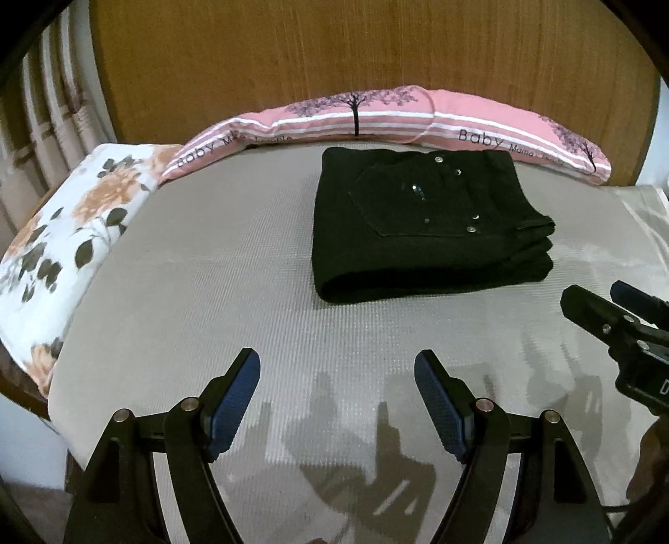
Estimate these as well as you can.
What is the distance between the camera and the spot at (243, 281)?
9.9 inches

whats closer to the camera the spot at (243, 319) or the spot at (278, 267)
the spot at (243, 319)

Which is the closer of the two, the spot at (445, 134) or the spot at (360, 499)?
the spot at (360, 499)

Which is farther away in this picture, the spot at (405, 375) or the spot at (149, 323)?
the spot at (149, 323)

